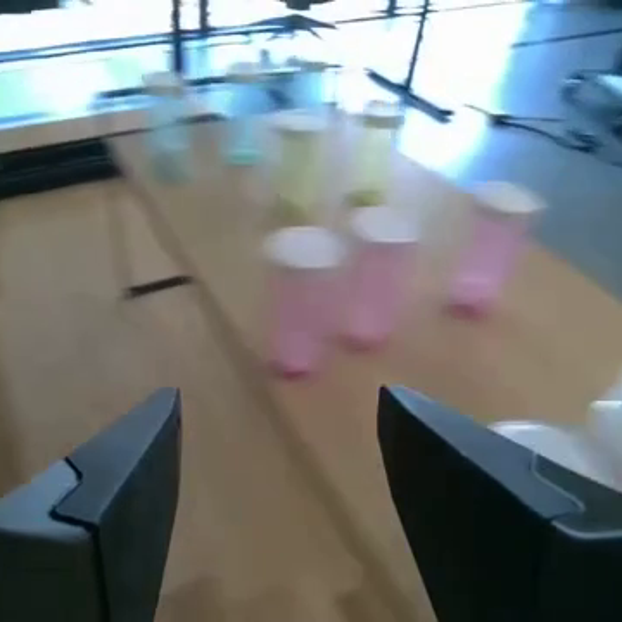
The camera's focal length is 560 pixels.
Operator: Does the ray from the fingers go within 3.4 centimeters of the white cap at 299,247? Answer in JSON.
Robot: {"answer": true}
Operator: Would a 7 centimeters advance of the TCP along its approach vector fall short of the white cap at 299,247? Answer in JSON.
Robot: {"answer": true}
